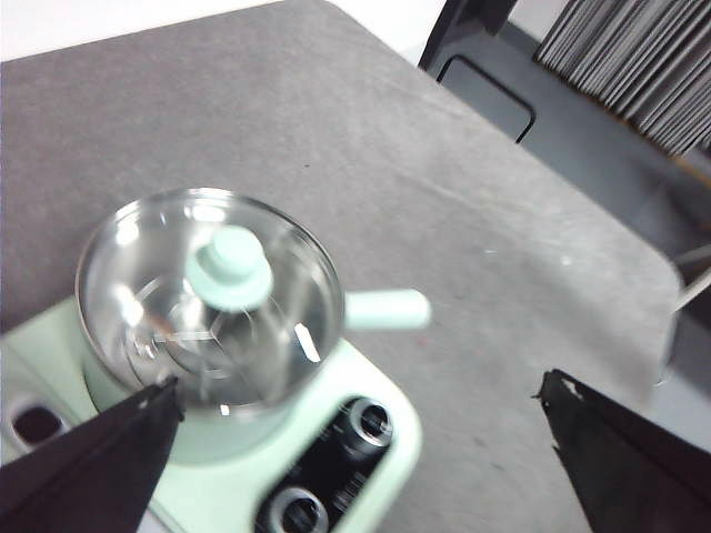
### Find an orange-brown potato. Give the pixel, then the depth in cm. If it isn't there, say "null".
null

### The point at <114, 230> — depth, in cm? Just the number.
30.4

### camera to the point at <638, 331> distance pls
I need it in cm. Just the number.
66.6

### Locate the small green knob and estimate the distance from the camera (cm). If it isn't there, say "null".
<229, 267>, 27.8 cm

